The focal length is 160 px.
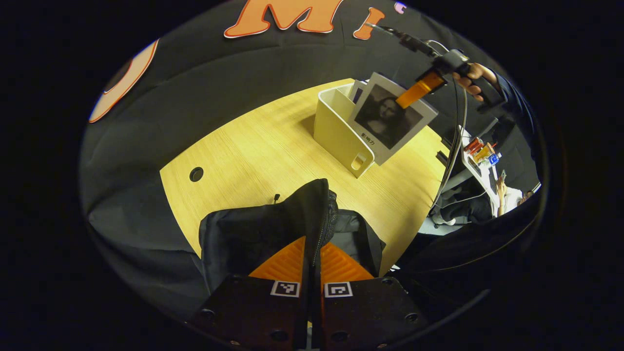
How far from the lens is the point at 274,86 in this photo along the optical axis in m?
0.519

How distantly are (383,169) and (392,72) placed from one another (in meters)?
0.884

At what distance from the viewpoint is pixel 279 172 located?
1.535 ft

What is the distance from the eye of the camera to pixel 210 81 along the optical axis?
0.987 ft

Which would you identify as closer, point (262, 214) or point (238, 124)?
point (262, 214)

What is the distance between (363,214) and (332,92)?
0.428 m

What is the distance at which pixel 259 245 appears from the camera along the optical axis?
0.326m

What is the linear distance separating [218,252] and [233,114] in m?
0.551

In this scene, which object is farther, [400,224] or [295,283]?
[400,224]

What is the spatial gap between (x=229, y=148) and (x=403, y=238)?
684 mm

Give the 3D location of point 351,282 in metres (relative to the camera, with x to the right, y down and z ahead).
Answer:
(0.022, 0.064, 0.065)

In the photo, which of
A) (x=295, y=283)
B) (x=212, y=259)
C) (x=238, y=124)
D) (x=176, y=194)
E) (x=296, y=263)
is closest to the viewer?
(x=295, y=283)

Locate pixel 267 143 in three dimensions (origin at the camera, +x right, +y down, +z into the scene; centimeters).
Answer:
(-14.8, -14.0, 51.7)

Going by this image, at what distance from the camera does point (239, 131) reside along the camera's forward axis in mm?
532

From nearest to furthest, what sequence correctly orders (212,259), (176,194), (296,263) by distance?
(296,263), (212,259), (176,194)

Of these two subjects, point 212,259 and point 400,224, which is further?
point 400,224

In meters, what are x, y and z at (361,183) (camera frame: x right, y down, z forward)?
(0.165, 0.015, 0.481)

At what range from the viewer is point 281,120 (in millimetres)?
575

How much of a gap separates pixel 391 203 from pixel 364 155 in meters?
0.213

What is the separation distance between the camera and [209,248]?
28.4 centimetres

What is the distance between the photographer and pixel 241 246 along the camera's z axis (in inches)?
12.38

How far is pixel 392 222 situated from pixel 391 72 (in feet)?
3.580

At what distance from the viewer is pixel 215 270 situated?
0.266 m
